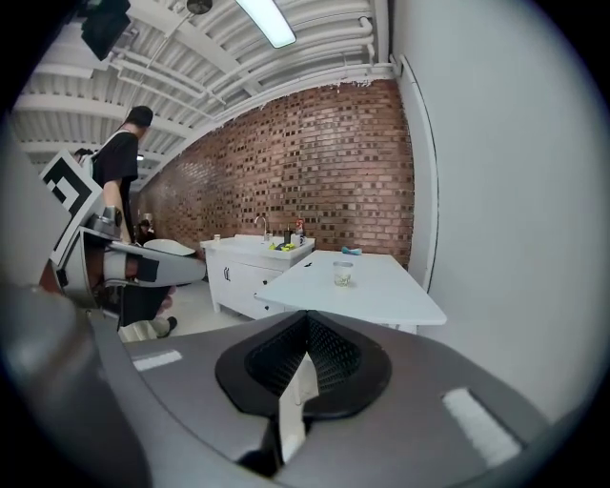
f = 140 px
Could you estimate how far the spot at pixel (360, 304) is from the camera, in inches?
15.5
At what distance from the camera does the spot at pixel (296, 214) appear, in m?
1.345
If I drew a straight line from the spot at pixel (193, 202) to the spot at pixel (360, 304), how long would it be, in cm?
271.1
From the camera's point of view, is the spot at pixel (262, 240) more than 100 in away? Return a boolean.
False
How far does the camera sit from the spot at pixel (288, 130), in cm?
125.1
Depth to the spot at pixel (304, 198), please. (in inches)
51.0
